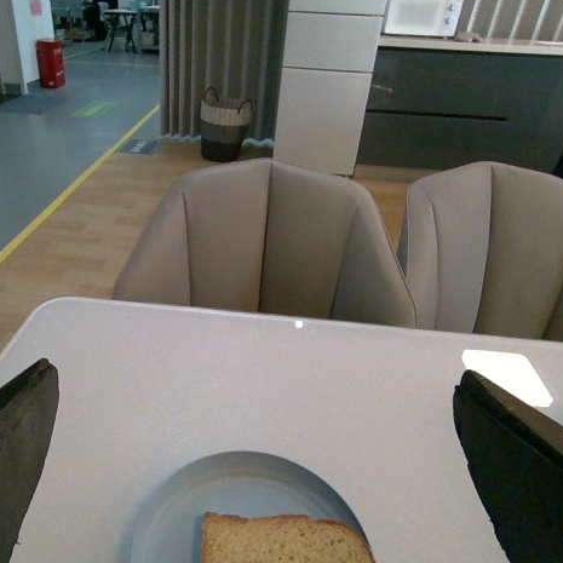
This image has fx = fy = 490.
What horizontal-and-vertical displacement aligns the gripper with the bread at (285, 541)?
=> right 0.053 meters, down 0.316 meters
How far to the side of the end effector does the plate at (187, 509) lie?
=> left 0.030 meters
Determine the axial distance between the fingertips and the plate at (187, 509).
=> 0.204 meters
Forward distance along the tool axis, fingertips to the bread at (285, 541)?
=> 0.157 meters
camera view, up or down, to get the fingers pointed at the plate at (187, 509)
=> down
